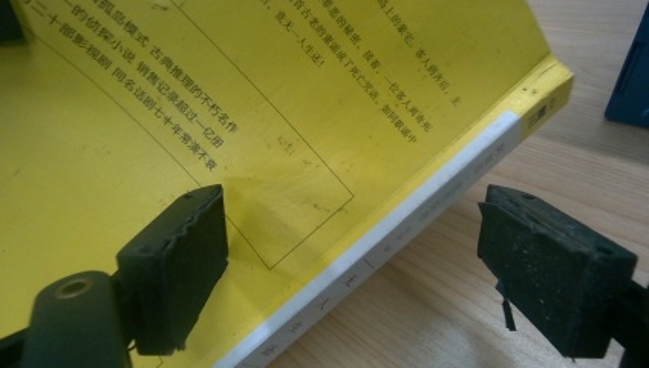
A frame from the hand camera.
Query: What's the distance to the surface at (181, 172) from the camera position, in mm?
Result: ~105 mm
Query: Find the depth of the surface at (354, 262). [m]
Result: ~0.088 m
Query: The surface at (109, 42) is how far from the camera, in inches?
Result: ~3.7 in
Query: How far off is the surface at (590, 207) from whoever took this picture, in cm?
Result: ~13.8 cm
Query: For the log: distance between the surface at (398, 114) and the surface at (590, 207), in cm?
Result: ~10.3 cm
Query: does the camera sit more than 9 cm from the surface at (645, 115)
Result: yes
